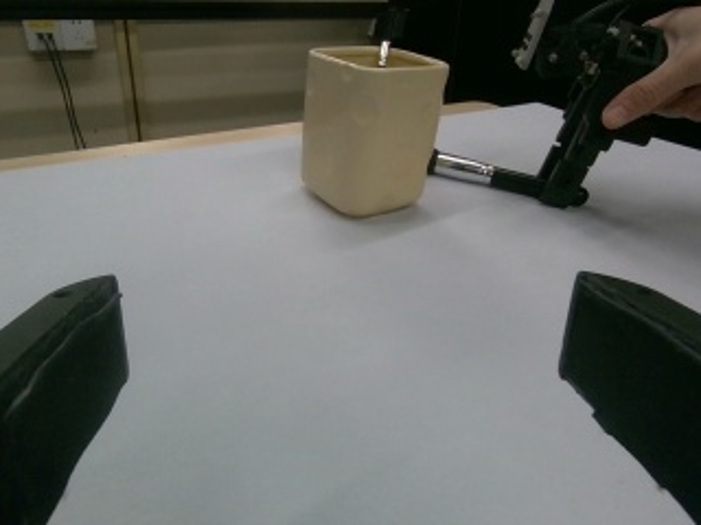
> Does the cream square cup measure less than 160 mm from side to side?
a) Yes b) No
a
